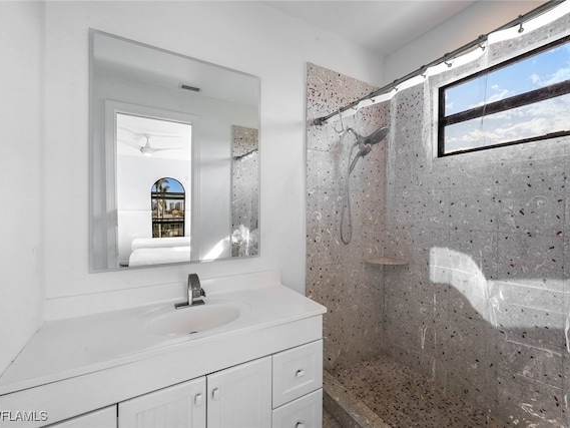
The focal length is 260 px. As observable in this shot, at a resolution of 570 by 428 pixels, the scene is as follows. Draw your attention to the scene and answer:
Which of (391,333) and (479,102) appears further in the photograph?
(391,333)

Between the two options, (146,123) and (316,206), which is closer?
(146,123)

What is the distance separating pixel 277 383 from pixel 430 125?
149 cm

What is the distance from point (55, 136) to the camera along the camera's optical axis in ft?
3.90

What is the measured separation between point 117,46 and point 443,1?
1.87 m

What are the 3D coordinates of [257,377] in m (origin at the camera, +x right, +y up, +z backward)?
(-0.11, -0.68, -1.10)

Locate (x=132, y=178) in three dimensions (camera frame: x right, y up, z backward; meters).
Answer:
(-0.74, 0.17, -1.33)

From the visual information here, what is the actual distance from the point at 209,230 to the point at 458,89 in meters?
1.48

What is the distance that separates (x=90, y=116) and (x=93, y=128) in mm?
54

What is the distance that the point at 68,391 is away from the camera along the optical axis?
0.82 m

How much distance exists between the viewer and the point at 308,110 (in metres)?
1.79

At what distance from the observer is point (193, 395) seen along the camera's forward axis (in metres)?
0.98

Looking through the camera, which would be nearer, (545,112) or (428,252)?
(545,112)

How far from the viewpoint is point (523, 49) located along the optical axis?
3.64 feet

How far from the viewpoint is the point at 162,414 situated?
0.94 metres

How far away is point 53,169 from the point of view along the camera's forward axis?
1186 millimetres

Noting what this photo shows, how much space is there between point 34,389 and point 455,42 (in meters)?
2.62

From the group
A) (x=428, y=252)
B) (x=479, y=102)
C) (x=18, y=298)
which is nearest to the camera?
(x=18, y=298)

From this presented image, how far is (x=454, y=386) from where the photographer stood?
1439 millimetres

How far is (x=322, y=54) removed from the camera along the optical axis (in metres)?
1.86

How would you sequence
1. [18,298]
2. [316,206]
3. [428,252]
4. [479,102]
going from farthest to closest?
[316,206] → [428,252] → [479,102] → [18,298]

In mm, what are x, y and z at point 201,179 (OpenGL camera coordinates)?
(-454, 188, -1478)

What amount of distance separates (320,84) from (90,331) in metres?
1.87
